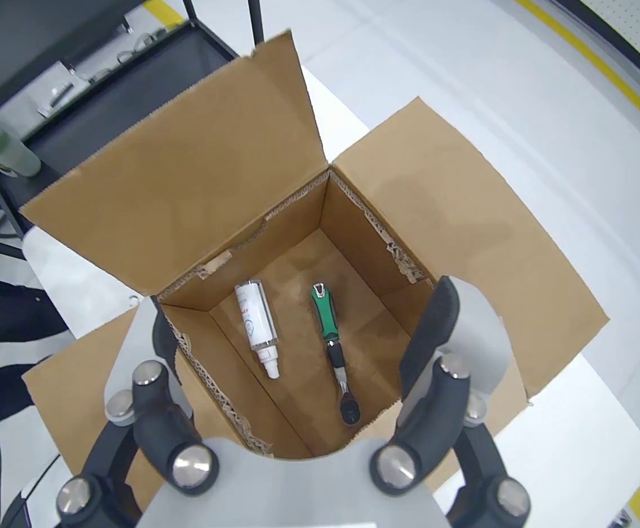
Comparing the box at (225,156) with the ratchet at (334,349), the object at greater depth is the ratchet.
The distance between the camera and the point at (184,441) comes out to 6 cm.
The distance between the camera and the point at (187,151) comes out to 21 cm.
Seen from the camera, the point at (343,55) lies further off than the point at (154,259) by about 108 cm.
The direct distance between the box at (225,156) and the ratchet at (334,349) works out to 28 cm.
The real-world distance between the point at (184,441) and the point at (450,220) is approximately 29 cm.
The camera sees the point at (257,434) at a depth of 27 cm.
